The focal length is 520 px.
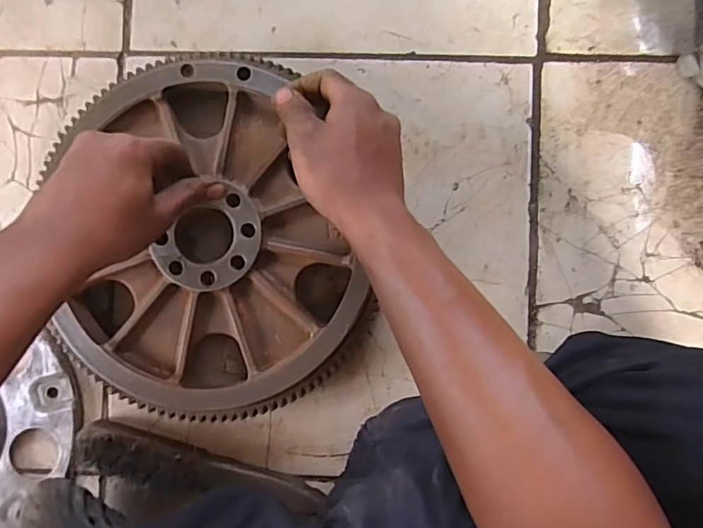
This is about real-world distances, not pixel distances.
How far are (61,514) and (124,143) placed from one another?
298mm

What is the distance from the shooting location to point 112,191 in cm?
36.1

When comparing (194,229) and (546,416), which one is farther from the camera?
(194,229)

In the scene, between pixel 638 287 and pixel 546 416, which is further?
pixel 638 287

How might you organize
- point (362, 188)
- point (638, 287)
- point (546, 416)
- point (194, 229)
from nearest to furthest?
point (546, 416), point (362, 188), point (638, 287), point (194, 229)

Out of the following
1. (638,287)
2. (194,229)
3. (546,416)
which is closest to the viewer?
(546,416)

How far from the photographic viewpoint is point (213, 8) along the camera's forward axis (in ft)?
1.76

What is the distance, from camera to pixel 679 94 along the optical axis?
455 millimetres

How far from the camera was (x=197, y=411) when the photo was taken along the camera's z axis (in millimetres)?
481

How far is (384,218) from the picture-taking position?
1.045 feet

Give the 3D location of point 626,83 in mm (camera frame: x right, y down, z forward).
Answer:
(260, -170, 467)

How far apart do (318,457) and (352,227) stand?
0.27m

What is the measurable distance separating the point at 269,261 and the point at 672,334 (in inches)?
14.92

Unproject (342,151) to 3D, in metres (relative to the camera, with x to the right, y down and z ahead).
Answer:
(-0.004, -0.070, 0.332)

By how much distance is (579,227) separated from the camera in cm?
47.3

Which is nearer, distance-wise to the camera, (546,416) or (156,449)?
(546,416)

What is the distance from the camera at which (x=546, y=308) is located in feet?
1.57

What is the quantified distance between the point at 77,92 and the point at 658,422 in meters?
0.58

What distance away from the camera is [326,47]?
0.52 metres

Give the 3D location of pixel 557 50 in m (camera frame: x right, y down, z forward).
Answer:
(0.197, -0.203, 0.479)

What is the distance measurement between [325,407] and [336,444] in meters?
0.04

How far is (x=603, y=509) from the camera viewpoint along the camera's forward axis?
0.23 m

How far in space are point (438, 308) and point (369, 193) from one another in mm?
85
